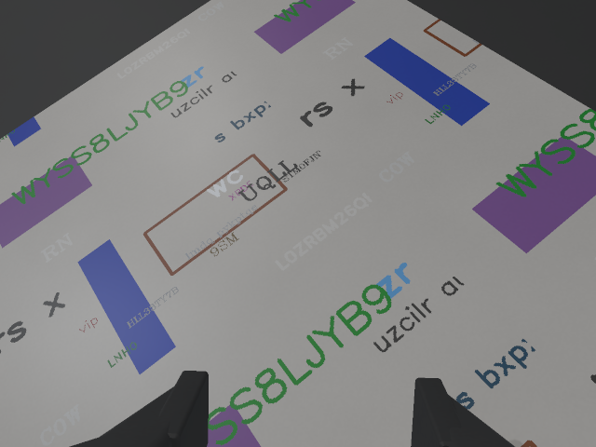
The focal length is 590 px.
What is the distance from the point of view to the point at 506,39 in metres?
0.183

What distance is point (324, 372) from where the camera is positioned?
14.1 centimetres

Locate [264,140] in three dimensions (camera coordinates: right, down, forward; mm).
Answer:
(-10, -26, 187)

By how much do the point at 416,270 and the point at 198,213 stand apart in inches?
2.69

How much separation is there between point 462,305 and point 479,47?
0.292 feet

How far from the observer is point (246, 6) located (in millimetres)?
228

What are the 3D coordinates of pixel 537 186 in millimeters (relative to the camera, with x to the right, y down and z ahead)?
(63, -10, 152)

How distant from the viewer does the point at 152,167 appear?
0.194 m

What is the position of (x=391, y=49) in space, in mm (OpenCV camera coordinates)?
(31, -58, 194)

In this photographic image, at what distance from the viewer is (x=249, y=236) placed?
168mm

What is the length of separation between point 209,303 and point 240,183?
0.039m

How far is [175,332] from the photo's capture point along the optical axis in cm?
15.8

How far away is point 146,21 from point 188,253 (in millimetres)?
117

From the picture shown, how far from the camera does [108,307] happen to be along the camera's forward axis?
0.552 feet

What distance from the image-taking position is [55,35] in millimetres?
253

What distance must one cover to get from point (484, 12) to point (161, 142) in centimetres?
11.6

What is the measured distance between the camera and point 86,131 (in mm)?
213
